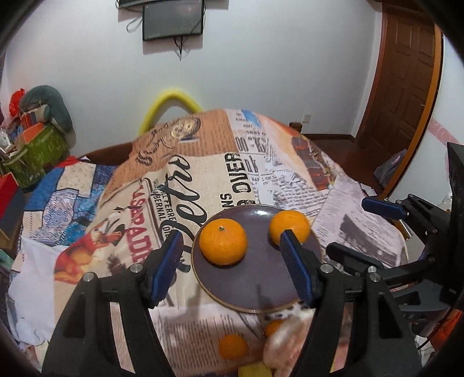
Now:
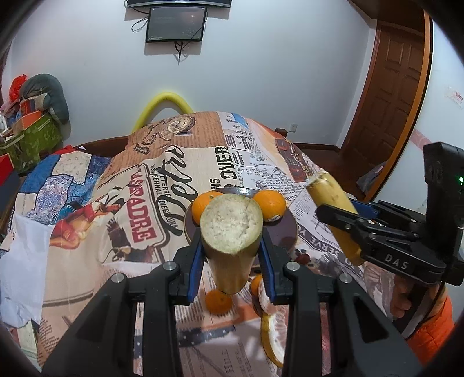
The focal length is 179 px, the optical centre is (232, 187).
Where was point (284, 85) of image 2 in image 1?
[294, 75]
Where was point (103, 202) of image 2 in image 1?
[103, 231]
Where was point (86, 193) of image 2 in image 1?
[92, 207]
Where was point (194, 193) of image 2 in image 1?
[203, 214]
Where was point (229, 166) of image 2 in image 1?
[242, 176]
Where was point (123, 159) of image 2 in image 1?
[125, 172]
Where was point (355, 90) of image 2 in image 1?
[367, 77]
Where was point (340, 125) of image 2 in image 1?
[354, 113]
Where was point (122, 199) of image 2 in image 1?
[123, 225]
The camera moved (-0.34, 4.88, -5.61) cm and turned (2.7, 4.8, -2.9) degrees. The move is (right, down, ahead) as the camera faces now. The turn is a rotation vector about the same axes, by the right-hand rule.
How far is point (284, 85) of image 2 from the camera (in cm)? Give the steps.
Match in image 1: (294, 75)
Lens distortion: too large to triangulate
Depth ≈ 140.6 cm
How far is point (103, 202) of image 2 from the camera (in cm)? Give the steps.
Match in image 1: (103, 231)
Lens distortion: too large to triangulate
Depth ≈ 28.6 cm
